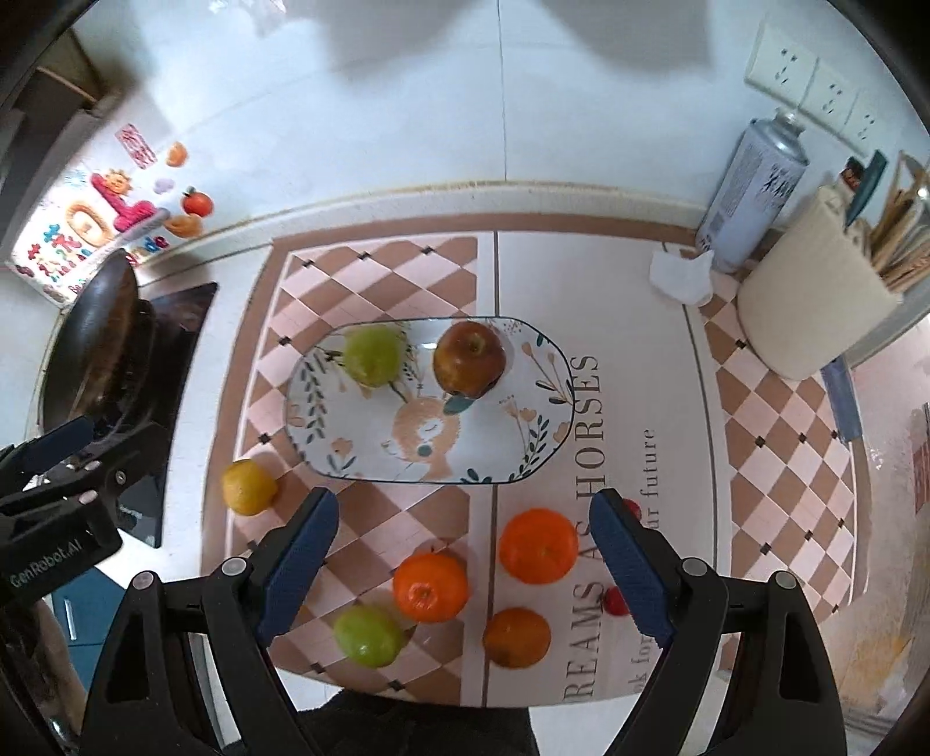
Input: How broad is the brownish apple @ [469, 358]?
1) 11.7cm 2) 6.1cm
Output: 2
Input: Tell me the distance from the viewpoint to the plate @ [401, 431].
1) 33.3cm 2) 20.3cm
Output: 1
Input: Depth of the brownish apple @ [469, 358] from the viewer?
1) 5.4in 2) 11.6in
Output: 2
